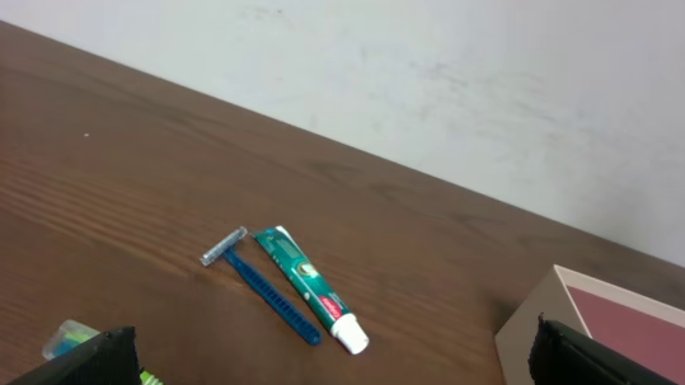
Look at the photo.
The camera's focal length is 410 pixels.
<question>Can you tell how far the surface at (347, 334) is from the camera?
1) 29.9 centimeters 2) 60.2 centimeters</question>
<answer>1</answer>
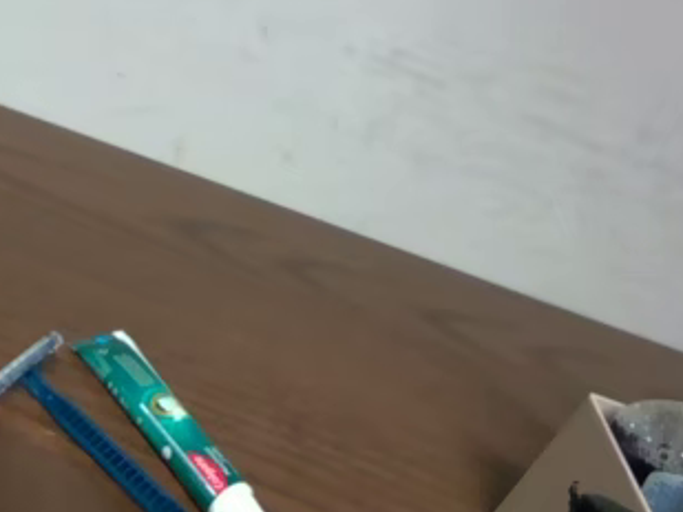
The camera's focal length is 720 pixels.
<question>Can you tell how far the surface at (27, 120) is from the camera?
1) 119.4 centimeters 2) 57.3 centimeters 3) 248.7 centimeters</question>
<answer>2</answer>
